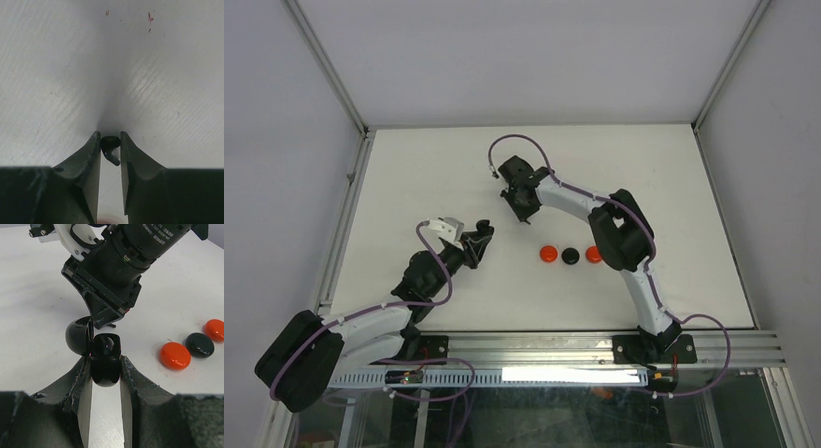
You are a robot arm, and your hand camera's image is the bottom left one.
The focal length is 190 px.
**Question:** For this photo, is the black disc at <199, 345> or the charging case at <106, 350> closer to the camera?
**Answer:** The charging case

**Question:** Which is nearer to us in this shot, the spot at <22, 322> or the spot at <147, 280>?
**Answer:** The spot at <22, 322>

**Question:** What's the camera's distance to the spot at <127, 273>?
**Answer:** 21.8 cm

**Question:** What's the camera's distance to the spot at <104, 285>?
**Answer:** 22.7 cm

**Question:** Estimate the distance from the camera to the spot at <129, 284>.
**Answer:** 25.2 cm

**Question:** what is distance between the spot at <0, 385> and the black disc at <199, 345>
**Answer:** 30.8 cm

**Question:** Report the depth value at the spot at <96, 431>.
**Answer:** 22.7 cm

